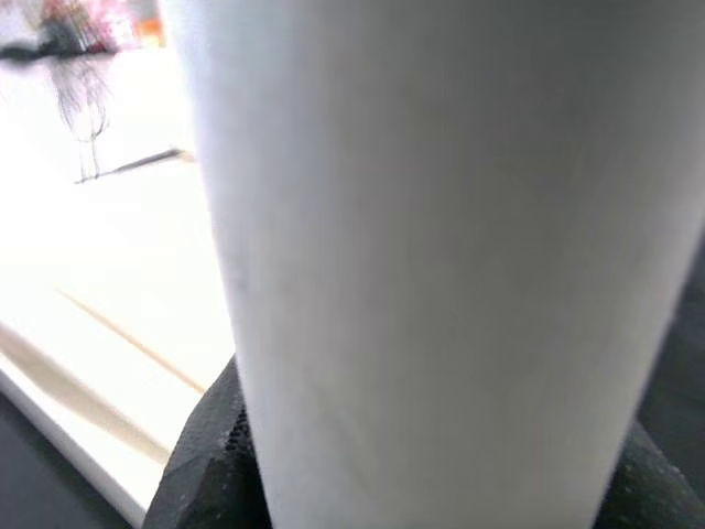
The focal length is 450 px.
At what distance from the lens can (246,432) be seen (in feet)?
0.204

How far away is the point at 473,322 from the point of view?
1.77 inches

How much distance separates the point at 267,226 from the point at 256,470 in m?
0.036

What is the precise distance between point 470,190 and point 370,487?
0.039 m

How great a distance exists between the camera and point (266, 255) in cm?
4.7

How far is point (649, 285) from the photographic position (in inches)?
1.88

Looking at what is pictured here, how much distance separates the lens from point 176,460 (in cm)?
5.9

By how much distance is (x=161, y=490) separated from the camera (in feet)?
0.187

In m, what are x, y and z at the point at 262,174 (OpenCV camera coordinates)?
(-0.009, -0.008, 0.043)

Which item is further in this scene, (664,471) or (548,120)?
(664,471)

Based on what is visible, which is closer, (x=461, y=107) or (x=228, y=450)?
(x=461, y=107)

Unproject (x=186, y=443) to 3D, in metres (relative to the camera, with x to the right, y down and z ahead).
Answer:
(-0.022, 0.025, 0.061)

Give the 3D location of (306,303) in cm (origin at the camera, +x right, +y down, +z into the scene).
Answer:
(-0.5, 0.5, 4.7)

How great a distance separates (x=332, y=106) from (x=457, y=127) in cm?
1.1

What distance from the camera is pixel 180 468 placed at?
0.058m

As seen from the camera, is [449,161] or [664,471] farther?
[664,471]

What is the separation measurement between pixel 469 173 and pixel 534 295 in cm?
1.5

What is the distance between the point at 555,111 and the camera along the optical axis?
3.7cm

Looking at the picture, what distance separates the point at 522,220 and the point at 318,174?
1.9 cm

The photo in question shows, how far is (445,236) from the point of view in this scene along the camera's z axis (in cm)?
4.2
